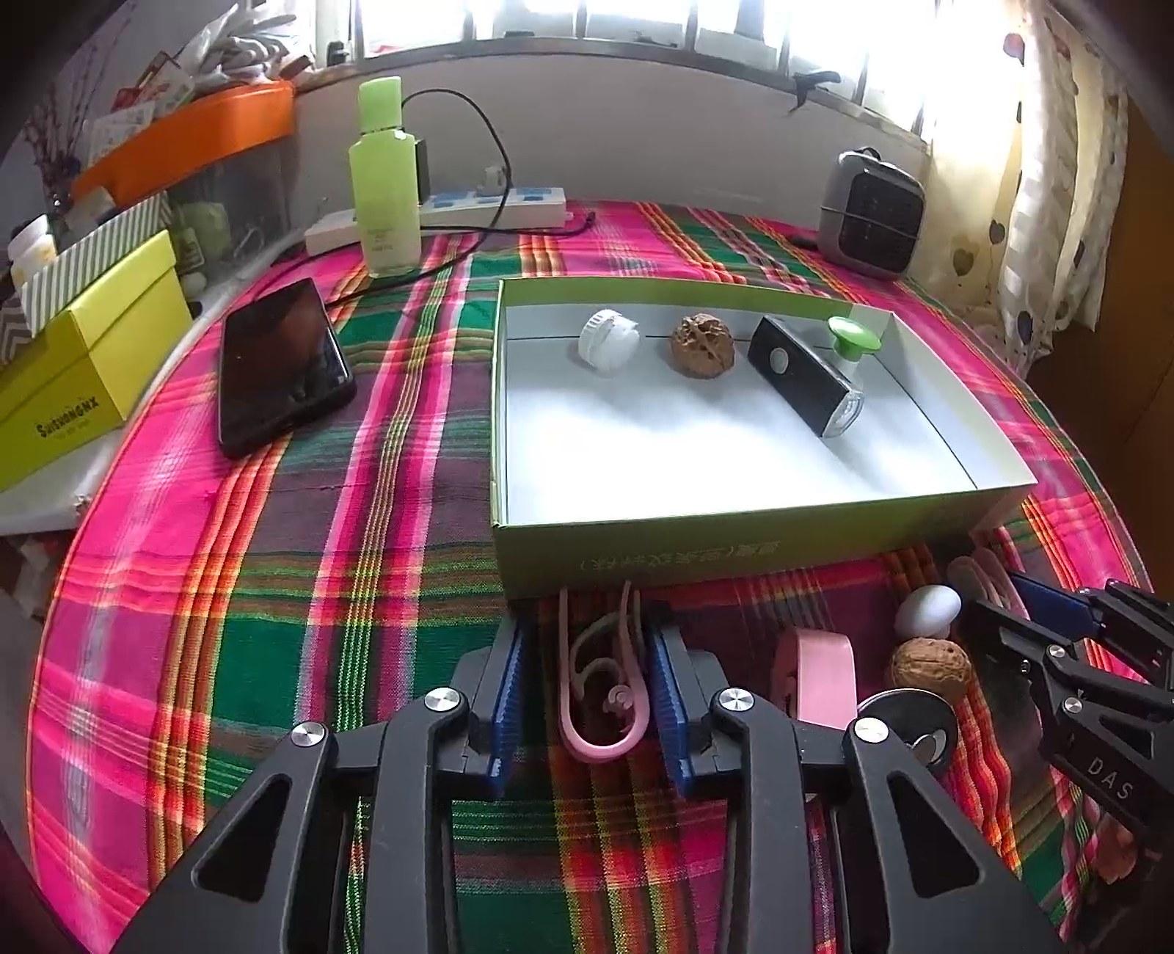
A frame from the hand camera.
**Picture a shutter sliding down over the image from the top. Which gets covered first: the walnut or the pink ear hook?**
the walnut

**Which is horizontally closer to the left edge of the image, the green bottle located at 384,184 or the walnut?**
the green bottle

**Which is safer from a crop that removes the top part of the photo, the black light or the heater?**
the black light

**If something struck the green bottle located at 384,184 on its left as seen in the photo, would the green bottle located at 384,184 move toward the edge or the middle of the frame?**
the middle

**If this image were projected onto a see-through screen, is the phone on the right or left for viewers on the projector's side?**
left

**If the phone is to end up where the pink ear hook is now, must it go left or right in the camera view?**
right

